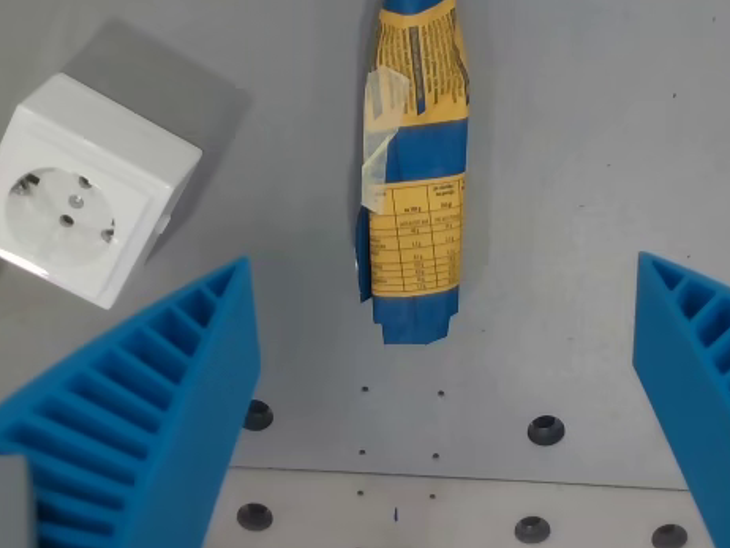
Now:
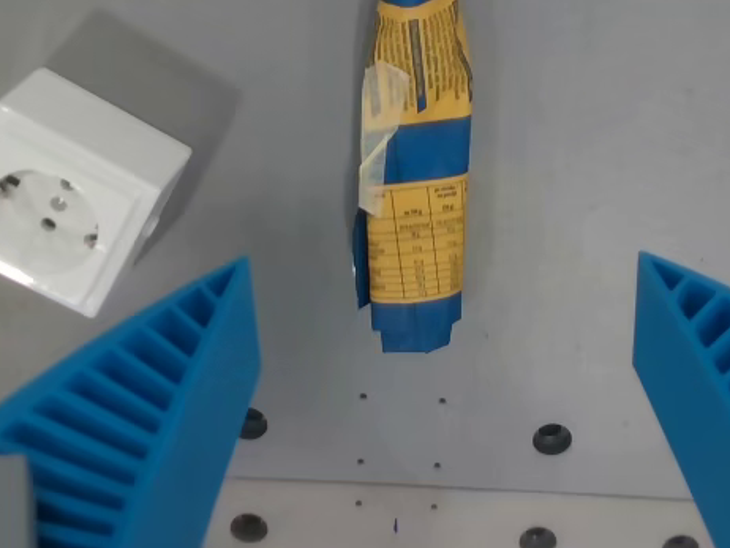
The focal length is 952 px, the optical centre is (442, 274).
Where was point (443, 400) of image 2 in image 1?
[441, 392]
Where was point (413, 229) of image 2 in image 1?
[412, 226]
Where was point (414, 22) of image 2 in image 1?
[414, 29]
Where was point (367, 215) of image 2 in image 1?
[369, 212]
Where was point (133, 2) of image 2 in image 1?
[148, 10]
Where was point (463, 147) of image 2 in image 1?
[461, 148]
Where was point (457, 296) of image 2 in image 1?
[454, 290]
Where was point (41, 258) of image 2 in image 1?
[60, 252]
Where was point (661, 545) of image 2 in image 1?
[650, 534]
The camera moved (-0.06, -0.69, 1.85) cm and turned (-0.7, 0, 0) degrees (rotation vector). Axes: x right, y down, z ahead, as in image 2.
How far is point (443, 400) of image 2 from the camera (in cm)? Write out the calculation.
Match in image 1: (441, 392)
Lens distortion: small
With the camera's turn undone = (441, 392) rotated by (0.7, 0, 0) degrees = (441, 380)
Disparity in y = 380 - 400 = -20 px
Pixels from centre = 380 - 274 = 106 px
Depth = (focal length × move down - pixels from centre × move ahead) / disparity = (952 × (-0.69) - 106 × 1.85) / (-20) = (-656.88 - 196.1) / (-20) = -852.98 / (-20) = 42.6 cm
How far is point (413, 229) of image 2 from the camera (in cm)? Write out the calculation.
Match in image 1: (412, 226)
Lens distortion: small
With the camera's turn undone = (412, 226) rotated by (0.7, 0, 0) degrees = (412, 214)
Disparity in y = 214 - 229 = -15 px
Pixels from centre = 214 - 274 = -60 px
Depth = (focal length × move down - pixels from centre × move ahead) / disparity = (952 × (-0.69) - (-60) × 1.85) / (-15) = (-656.88 - (-111)) / (-15) = -545.88 / (-15) = 36.4 cm
